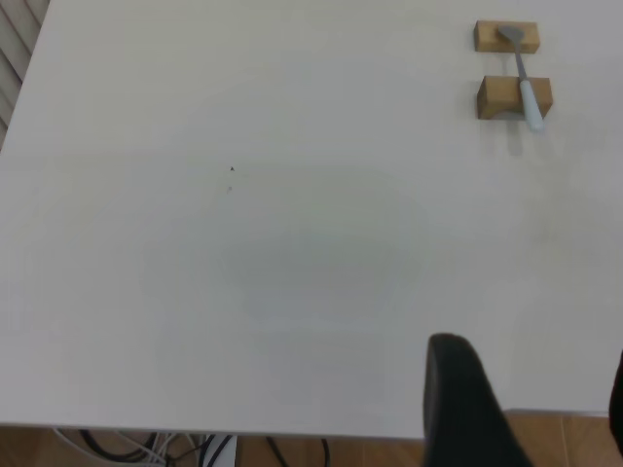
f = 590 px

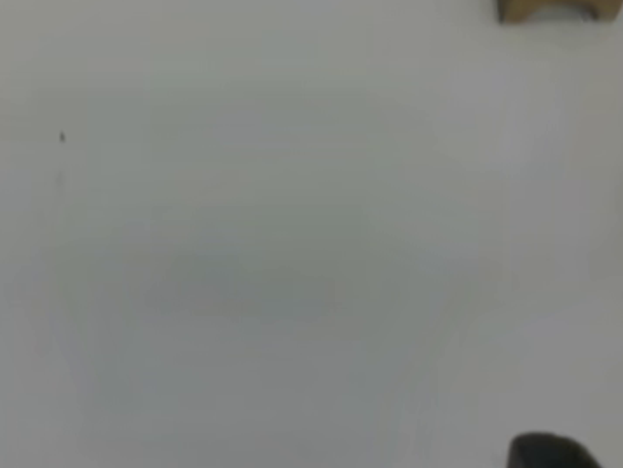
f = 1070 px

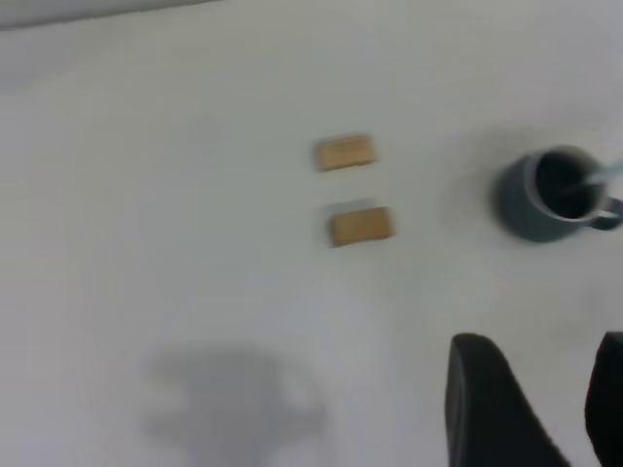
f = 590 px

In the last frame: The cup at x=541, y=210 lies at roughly 589 mm from the camera.
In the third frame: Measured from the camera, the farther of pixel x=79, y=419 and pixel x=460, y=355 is pixel x=79, y=419.
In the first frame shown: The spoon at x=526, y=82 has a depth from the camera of 555 mm.
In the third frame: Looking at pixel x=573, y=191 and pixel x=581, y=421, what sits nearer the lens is pixel x=581, y=421.
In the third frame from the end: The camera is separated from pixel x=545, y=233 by 527 mm.
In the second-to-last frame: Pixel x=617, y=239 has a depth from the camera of 534 mm.
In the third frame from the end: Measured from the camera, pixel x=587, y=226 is 530 mm away.
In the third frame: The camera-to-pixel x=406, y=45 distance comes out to 693 mm.
